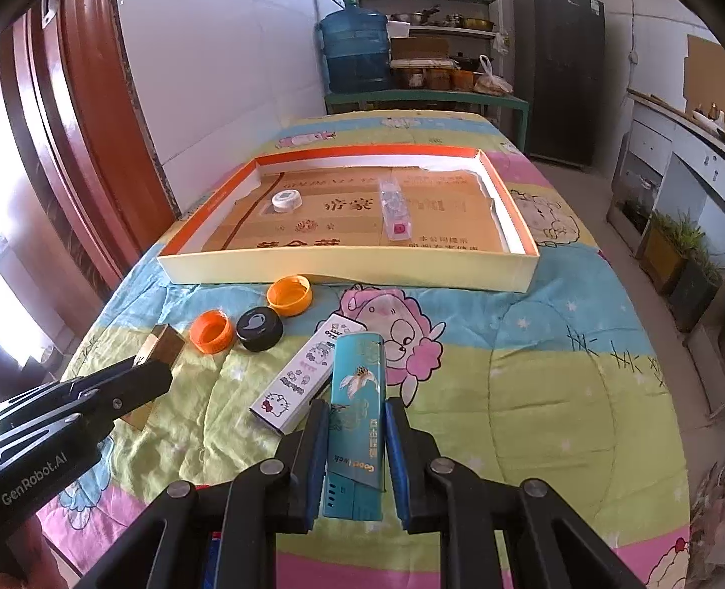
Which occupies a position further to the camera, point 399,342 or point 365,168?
point 365,168

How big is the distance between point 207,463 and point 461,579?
0.145 meters

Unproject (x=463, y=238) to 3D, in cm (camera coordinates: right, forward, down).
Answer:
(8.4, 24.7, -4.9)

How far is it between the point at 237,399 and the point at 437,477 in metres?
0.131

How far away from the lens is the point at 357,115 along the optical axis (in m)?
0.685

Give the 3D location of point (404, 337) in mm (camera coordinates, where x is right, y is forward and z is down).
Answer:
(25, 181, 26)

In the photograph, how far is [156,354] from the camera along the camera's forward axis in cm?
13.6

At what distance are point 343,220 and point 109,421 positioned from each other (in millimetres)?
241

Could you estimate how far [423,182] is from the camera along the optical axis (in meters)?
0.328

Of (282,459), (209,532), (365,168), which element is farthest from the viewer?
(365,168)

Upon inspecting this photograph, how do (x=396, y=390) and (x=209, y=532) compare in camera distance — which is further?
(x=396, y=390)

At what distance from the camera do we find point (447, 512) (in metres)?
0.057

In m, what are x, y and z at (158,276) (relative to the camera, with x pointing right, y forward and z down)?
(-0.203, 0.259, -0.023)

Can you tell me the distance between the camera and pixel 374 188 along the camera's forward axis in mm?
322

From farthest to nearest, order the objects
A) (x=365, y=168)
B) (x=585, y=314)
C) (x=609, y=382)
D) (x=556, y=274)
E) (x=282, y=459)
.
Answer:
(x=365, y=168) → (x=556, y=274) → (x=585, y=314) → (x=609, y=382) → (x=282, y=459)

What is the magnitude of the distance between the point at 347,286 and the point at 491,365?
11.1 centimetres

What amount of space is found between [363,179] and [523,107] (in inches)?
41.78

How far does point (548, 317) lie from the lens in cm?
18.2

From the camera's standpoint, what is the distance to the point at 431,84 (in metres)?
1.020

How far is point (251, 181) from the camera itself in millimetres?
374

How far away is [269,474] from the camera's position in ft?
0.226

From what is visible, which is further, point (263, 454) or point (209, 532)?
point (263, 454)

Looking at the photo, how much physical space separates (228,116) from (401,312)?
507mm
